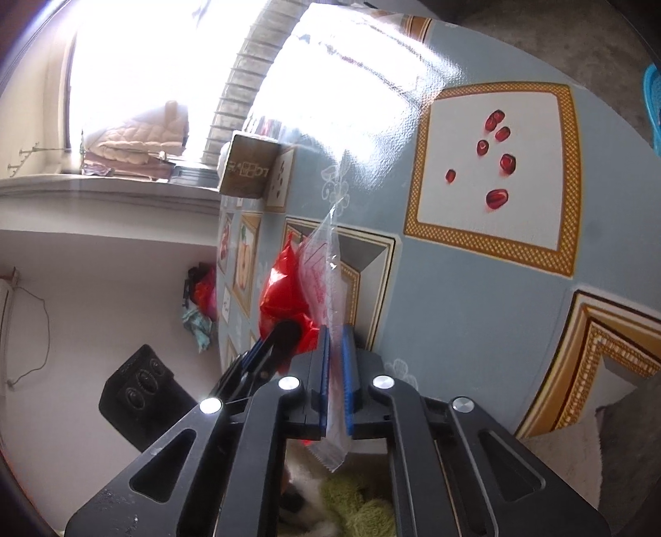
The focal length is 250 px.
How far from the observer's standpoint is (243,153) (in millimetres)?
241

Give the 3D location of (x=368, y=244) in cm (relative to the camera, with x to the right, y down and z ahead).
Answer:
(1.4, -1.3, 12.2)

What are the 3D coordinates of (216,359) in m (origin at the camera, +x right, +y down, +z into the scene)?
(-0.796, 0.565, 1.457)

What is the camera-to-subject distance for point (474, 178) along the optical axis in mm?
75

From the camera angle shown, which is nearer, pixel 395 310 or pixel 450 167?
pixel 450 167

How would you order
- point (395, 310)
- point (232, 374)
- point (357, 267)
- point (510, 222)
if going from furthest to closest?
point (232, 374)
point (357, 267)
point (395, 310)
point (510, 222)

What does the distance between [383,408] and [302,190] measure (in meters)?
0.167

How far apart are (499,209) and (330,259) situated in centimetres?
9.3

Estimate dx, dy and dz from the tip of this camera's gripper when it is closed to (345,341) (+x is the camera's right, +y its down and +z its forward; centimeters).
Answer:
(0.2, -0.6, -1.9)

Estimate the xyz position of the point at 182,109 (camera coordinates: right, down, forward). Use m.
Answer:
(-1.190, -1.239, 1.373)

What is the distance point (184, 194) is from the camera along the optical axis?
3.959 ft

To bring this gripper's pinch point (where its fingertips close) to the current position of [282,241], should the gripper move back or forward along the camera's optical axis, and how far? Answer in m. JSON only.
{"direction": "forward", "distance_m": 0.089}

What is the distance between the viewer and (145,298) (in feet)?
4.121

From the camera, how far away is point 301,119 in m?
0.210

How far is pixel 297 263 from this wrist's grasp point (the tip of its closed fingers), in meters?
0.069

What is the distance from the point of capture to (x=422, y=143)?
96 mm

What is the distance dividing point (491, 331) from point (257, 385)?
0.143 metres

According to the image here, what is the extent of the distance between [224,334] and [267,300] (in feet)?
1.106

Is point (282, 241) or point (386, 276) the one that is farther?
point (282, 241)

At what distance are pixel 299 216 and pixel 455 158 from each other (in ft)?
0.439

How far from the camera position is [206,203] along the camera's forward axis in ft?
4.352

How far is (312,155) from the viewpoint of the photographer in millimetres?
181

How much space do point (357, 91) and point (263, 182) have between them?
0.171m

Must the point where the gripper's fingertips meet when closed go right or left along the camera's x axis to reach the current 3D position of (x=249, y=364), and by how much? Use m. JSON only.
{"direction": "left", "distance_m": 0.063}

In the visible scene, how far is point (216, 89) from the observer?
5.184 feet

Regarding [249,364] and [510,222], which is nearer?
[510,222]

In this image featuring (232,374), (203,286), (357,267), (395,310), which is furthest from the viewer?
(203,286)
